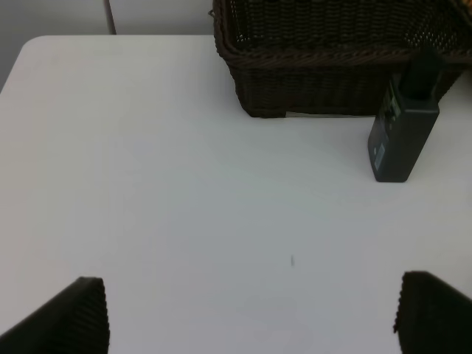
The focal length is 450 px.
**Question:** How far apart are the jaw tips and the brown basket near x=321, y=57 in inches? Answer in JSON.
**Answer:** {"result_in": 14.8}

